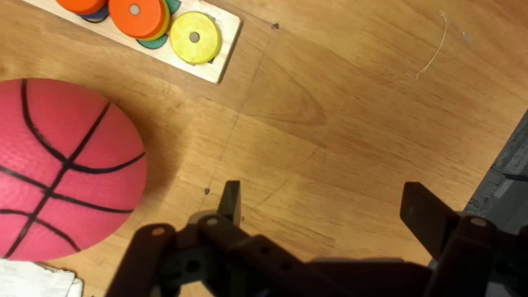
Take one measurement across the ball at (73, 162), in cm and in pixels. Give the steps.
True size ≈ 10.5 cm
Edge pixels: (73, 83), (73, 253)
Size in pixels = 253 − 83 = 170 px
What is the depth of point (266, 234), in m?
0.286
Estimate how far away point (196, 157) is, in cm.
26.5
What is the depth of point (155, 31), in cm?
21.1
